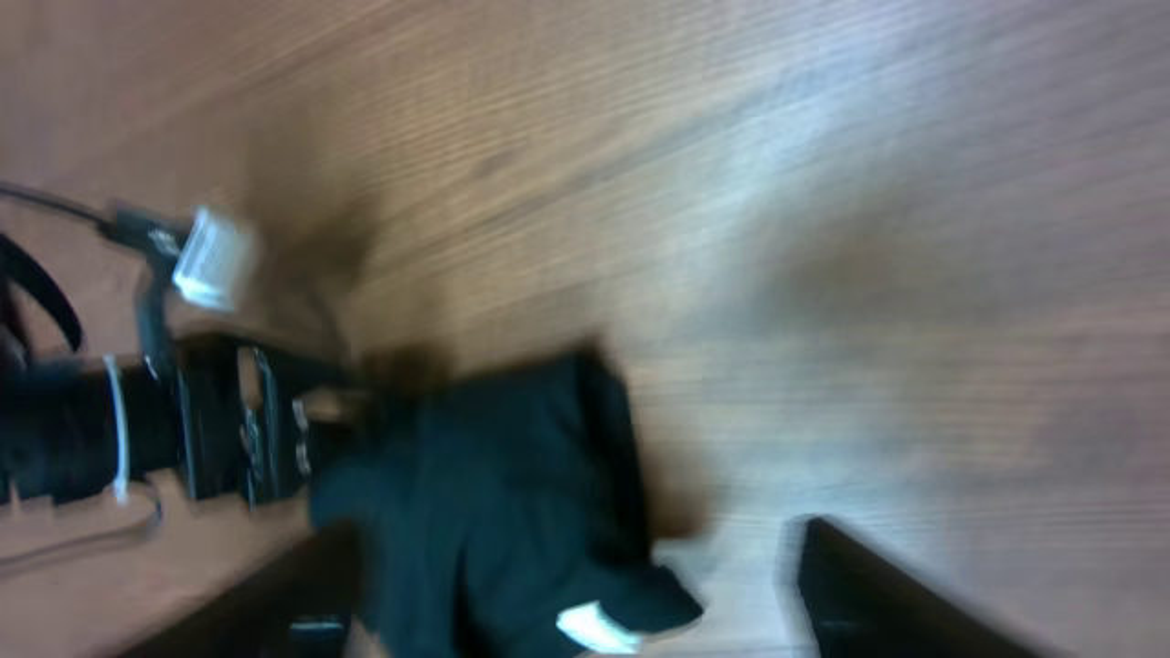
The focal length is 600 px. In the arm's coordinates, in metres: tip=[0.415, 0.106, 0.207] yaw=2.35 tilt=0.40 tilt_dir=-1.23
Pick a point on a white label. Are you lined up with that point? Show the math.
White label: pixel (595, 631)
Going straight down, the gripper lands at: (740, 291)
Error right in the image ≈ -0.051 m
Error up in the image ≈ -0.167 m
Image right, in the arm's axes = (cos(yaw), sin(yaw)) = (cos(2.35), sin(2.35)) = (-0.703, 0.711)
Image up, in the arm's axes = (-sin(yaw), cos(yaw)) = (-0.711, -0.703)
Move = error right * image right + error up * image up = -0.051 * (-0.703, 0.711) + (-0.167) * (-0.711, -0.703) = (0.155, 0.081) m
Target = tip + move = (0.415, 0.106) + (0.155, 0.081) = (0.570, 0.187) m
Length of the move = sqrt(0.155^2 + 0.081^2) = 0.175 m
Lined up (within 0.02 m)? 0.175 >= 0.02, so no
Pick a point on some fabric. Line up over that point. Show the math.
Fabric: pixel (489, 494)
Going straight down, the gripper lands at: (740, 291)
Error right in the image ≈ -0.112 m
Error up in the image ≈ -0.105 m
Image right, in the arm's axes = (cos(yaw), sin(yaw)) = (cos(2.35), sin(2.35)) = (-0.703, 0.711)
Image up, in the arm's axes = (-sin(yaw), cos(yaw)) = (-0.711, -0.703)
Move = error right * image right + error up * image up = -0.112 * (-0.703, 0.711) + (-0.105) * (-0.711, -0.703) = (0.153, -0.006) m
Target = tip + move = (0.415, 0.106) + (0.153, -0.006) = (0.568, 0.100) m
Length of the move = sqrt(0.153^2 + (-0.006)^2) = 0.153 m
Already lined up (within 0.02 m)? 0.153 >= 0.02, so no
